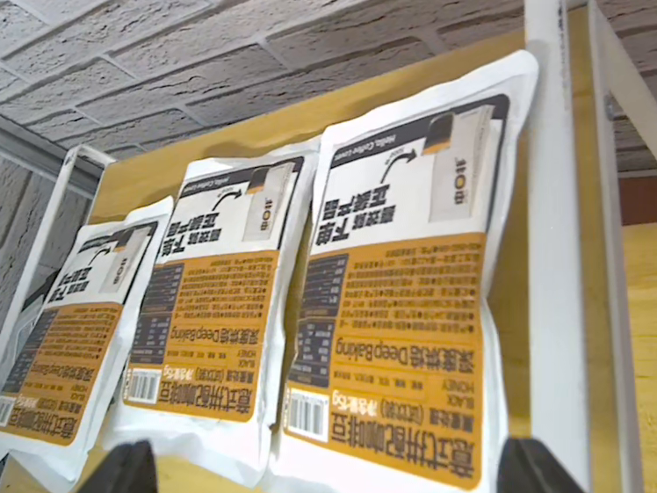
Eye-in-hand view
Question: Camera distance of point (100, 126)?
Answer: Around 72.7 cm.

Question: If I'm looking through this camera, how far away is point (443, 462)?
Answer: Around 15.0 cm.

Question: What's the camera depth reading for point (20, 62)?
Answer: Around 61.0 cm.

Question: Point (28, 447): how much farther than point (477, 396)?
Answer: Around 12.1 cm.

Question: Give the depth of point (552, 347) relative to the camera.
Answer: Around 13.7 cm.

Question: Give me the range from the camera to point (339, 343).
Answer: Around 18.4 cm.

